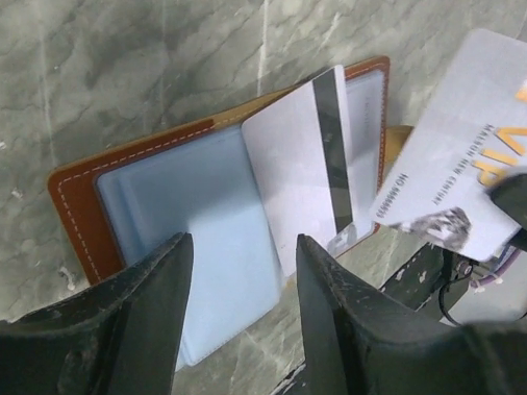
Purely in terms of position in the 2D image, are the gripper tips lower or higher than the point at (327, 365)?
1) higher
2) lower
1) higher
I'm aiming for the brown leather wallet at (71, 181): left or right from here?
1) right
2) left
2) left
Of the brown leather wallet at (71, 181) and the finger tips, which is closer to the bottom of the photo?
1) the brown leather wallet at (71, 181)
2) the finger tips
2) the finger tips
